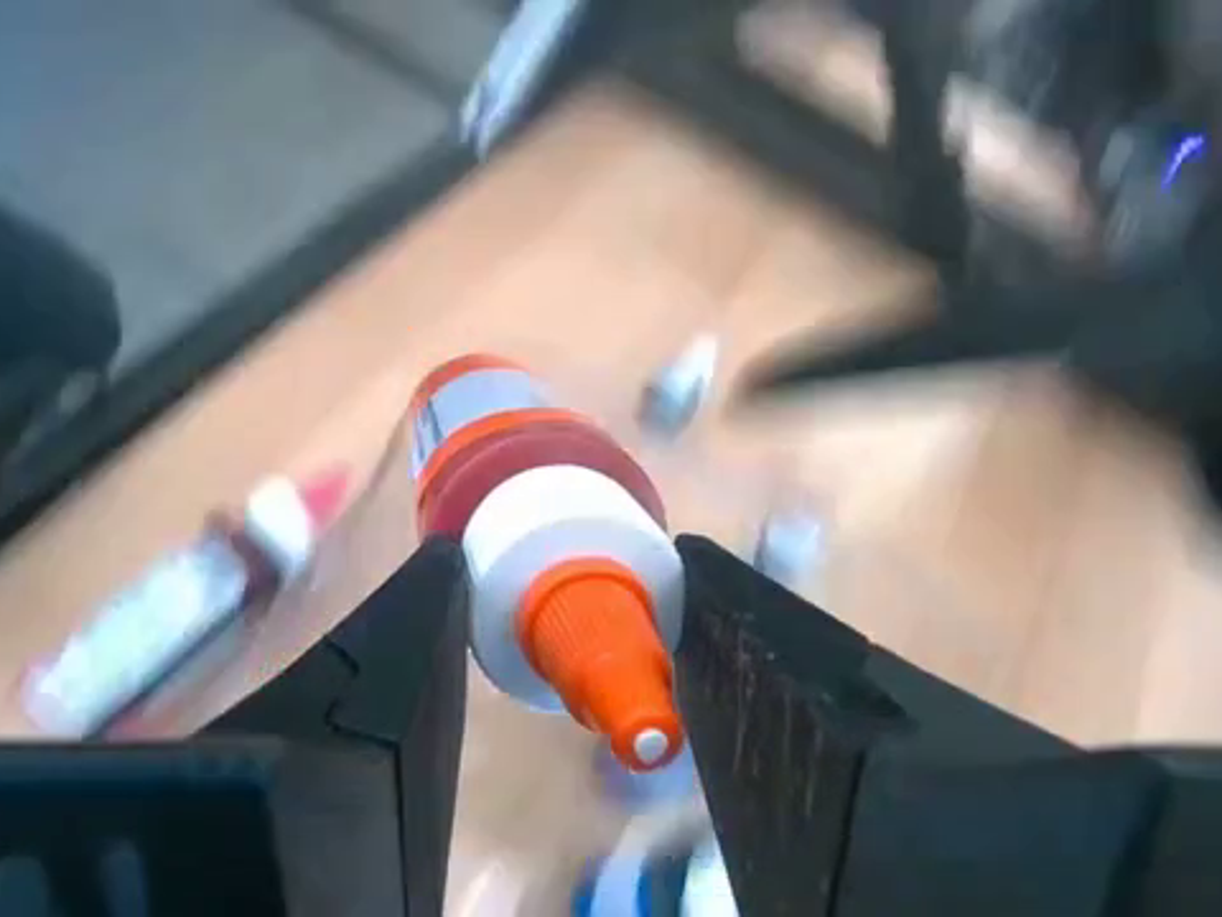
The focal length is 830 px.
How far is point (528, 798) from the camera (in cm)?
27.4
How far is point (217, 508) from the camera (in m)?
0.309
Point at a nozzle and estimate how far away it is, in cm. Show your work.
Pixel: (586, 632)
Edges: (552, 682), (664, 648)
Span in the image = √((664 - 552)² + (682 - 648)²) = 117 px
Real span ≈ 1.2 cm
Depth = focal length · real span / span in the image = 830 · 1.2 / 117 = 8.5 cm
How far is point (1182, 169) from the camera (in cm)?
12.8
